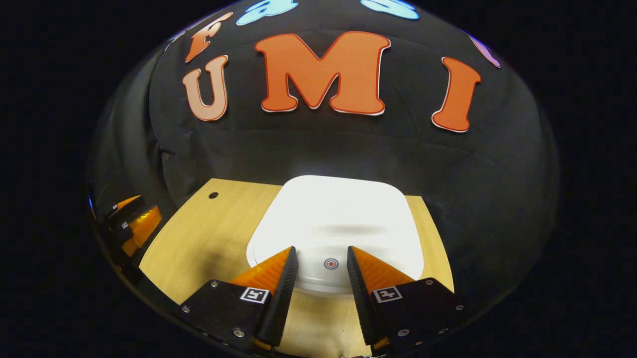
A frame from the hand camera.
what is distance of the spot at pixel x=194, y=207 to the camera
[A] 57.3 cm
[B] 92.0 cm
[A] 57.3 cm
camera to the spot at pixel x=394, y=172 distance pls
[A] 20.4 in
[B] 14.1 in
[A] 20.4 in
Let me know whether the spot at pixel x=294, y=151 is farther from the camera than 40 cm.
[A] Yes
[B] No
[A] Yes
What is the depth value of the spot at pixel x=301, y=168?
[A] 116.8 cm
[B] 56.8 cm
[B] 56.8 cm
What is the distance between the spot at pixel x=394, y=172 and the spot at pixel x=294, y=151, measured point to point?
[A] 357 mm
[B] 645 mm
[A] 357 mm
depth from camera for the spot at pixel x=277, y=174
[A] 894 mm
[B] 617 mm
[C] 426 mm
[B] 617 mm
